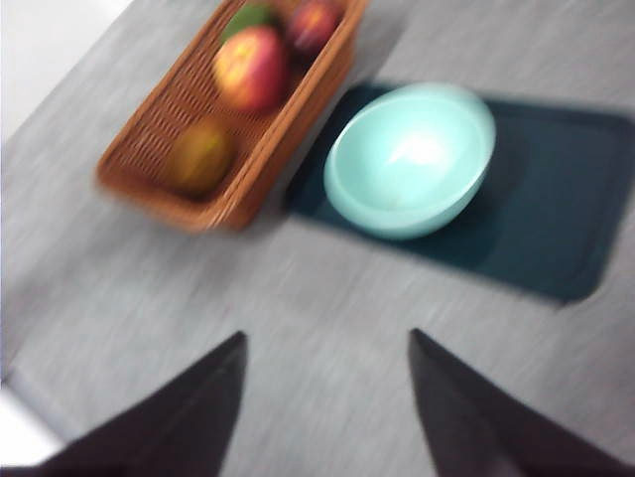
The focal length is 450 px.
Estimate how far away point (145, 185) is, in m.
0.484
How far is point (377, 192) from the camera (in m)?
0.383
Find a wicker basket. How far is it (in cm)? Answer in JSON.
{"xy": [189, 94], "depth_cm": 50.9}
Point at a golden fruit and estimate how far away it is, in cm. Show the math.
Pixel: (201, 156)
Edges: (176, 189), (223, 128)
Apparent size = sqrt((223 - 176)^2 + (189 - 128)^2) = 77 px
Actual size ≈ 7.6 cm
Depth = focal length * actual size / apparent size = 450 * 7.6 / 77 = 44.4 cm
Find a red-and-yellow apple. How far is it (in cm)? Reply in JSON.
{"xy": [251, 67], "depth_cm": 43.7}
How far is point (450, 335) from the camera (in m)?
0.318
